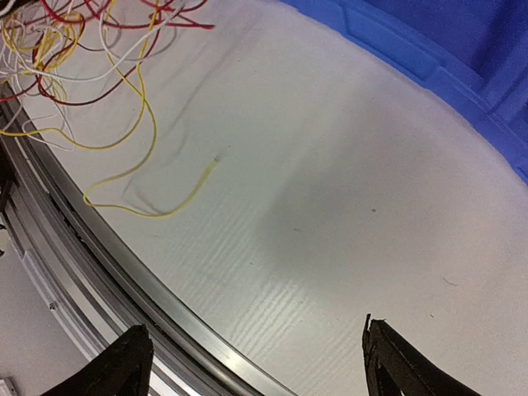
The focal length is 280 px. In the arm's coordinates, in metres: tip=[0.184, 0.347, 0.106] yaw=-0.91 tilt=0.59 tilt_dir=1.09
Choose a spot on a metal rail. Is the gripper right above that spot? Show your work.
Metal rail: pixel (99, 264)
Going straight down, the gripper lands at: (297, 279)
Offset right in the picture ≈ -0.194 m
Offset up in the picture ≈ -0.001 m
Picture right, in the arm's axes = (cos(yaw), sin(yaw)) = (cos(-0.91), sin(-0.91)) = (0.614, -0.790)
Picture up, in the arm's axes = (-sin(yaw), cos(yaw)) = (0.790, 0.614)
Move = offset right × picture right + offset up × picture up = -0.194 × (0.614, -0.790) + (-0.001) × (0.790, 0.614) = (-0.120, 0.153) m
Target = tip + move = (0.184, 0.347) + (-0.120, 0.153) = (0.064, 0.500) m
Length of the move = √((-0.120)² + 0.153²) = 0.194 m
Lined up (within 0.02 m)? 0.194 ≥ 0.02, so no
